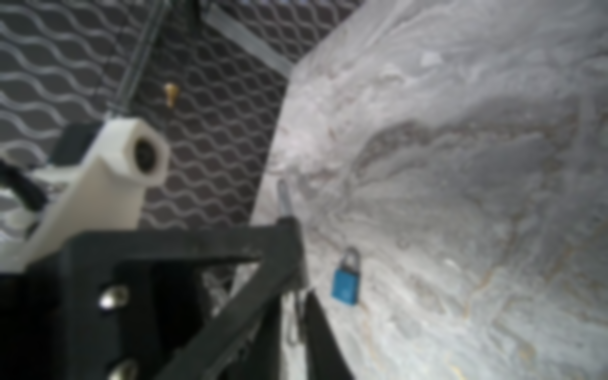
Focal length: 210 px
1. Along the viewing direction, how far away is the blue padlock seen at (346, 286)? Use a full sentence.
The range from the camera to the blue padlock seen at (346, 286) is 11.0 inches.
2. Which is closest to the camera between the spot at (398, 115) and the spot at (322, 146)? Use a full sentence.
Looking at the spot at (398, 115) and the spot at (322, 146), the camera sits closer to the spot at (398, 115).
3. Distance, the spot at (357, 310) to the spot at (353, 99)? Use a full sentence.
Between the spot at (357, 310) and the spot at (353, 99), the distance is 12.9 inches.
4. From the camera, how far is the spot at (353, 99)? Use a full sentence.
Seen from the camera, the spot at (353, 99) lies at a depth of 15.7 inches.
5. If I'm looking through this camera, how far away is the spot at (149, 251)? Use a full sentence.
From the lens, the spot at (149, 251) is about 3.0 inches away.
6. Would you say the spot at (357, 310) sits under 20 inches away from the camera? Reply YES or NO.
YES
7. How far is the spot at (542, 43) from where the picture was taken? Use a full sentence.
The estimated depth of the spot at (542, 43) from the camera is 7.7 inches.
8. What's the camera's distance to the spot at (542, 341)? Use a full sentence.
The spot at (542, 341) sits 5.9 inches from the camera.
